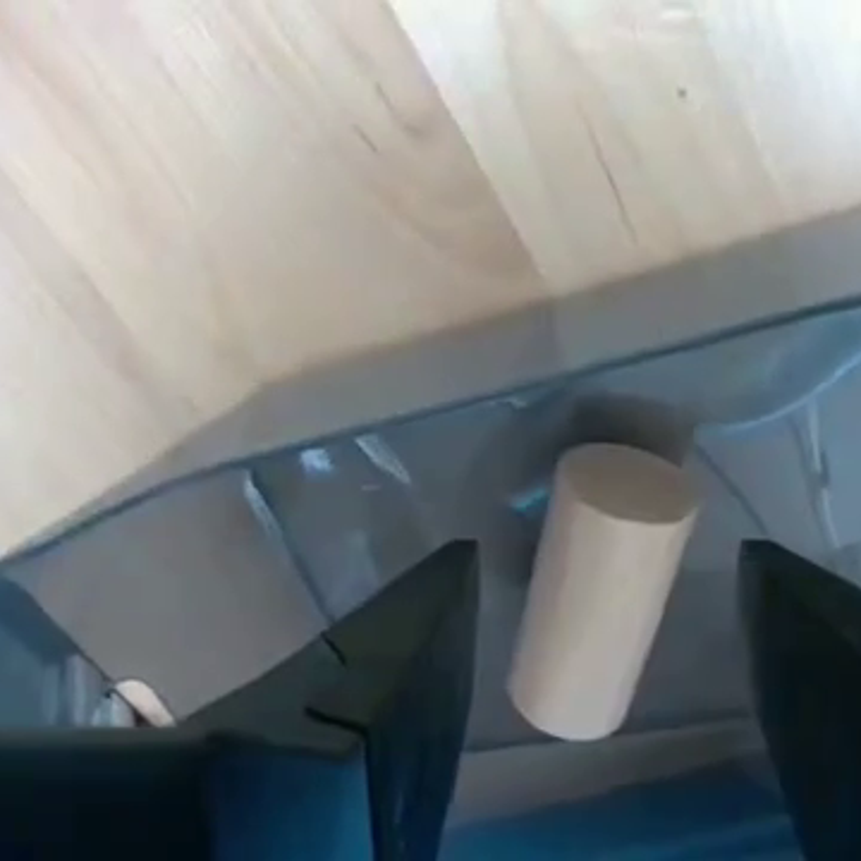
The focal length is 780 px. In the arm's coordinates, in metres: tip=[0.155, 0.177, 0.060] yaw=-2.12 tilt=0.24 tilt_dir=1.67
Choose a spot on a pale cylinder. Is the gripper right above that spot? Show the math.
Pale cylinder: pixel (618, 527)
Spot straight below the gripper: (642, 380)
Offset right in the picture ≈ -0.001 m
Offset up in the picture ≈ -0.016 m
Picture right, in the arm's axes = (cos(yaw), sin(yaw)) = (cos(-2.12), sin(-2.12)) = (-0.522, -0.853)
Picture up, in the arm's axes = (-sin(yaw), cos(yaw)) = (0.853, -0.522)
Move = offset right × picture right + offset up × picture up = -0.001 × (-0.522, -0.853) + (-0.016) × (0.853, -0.522) = (-0.013, 0.009) m
New position = tip + move = (0.155, 0.177) + (-0.013, 0.009) = (0.142, 0.186) m
Length of the move = √((-0.013)² + 0.009²) = 0.016 m
Lined up (within 0.02 m)? 0.016 < 0.02, so yes
